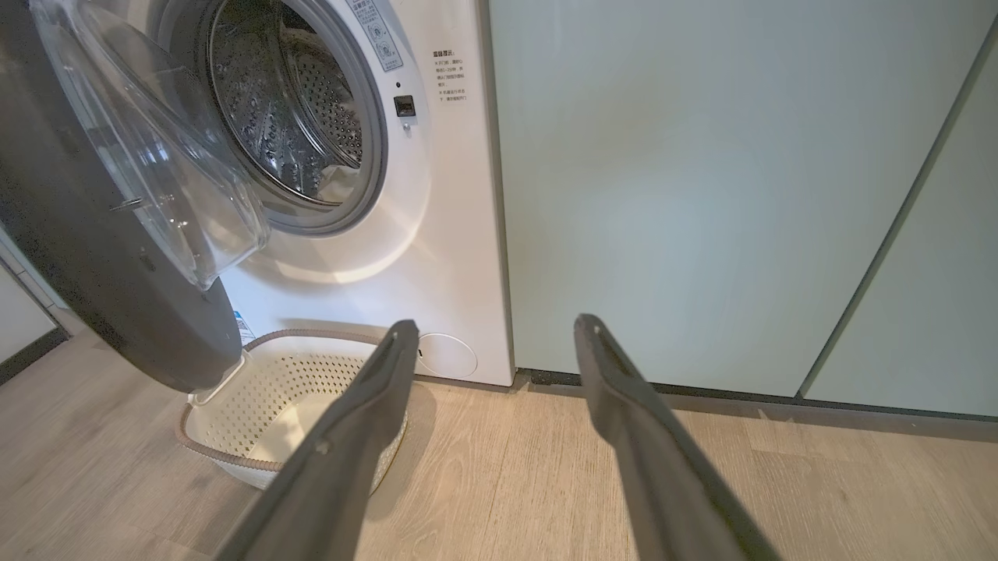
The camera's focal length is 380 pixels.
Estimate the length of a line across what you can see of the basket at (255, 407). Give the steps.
Physical size ~ 24.4 cm
Edge pixels: (212, 460), (319, 329)
Apparent size = sqrt((319 - 212)**2 + (460 - 329)**2) = 169 px
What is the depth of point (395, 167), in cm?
47.0
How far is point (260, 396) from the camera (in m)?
0.64
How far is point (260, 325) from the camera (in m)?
0.73
